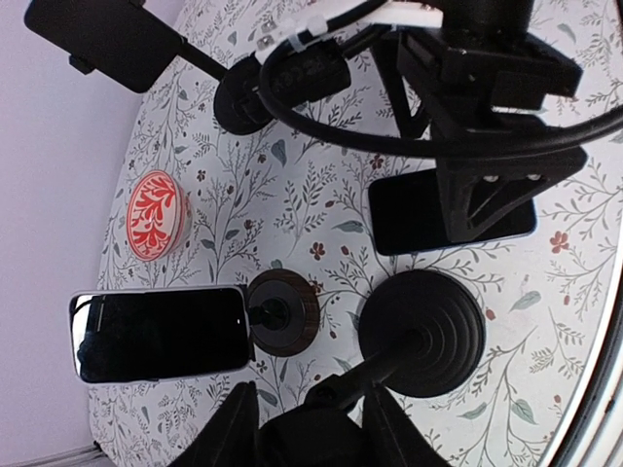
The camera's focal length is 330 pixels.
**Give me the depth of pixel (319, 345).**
The picture puts pixel (319, 345) at a depth of 31.7 cm.

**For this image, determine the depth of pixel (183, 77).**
Pixel (183, 77) appears at a camera distance of 47.9 cm.

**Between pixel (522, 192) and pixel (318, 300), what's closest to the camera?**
Measured from the camera, the closer of pixel (522, 192) and pixel (318, 300) is pixel (522, 192).

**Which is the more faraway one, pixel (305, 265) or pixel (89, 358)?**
Between pixel (305, 265) and pixel (89, 358), the object deeper in the scene is pixel (305, 265).

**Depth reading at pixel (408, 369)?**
Looking through the camera, pixel (408, 369) is about 25.9 cm away.

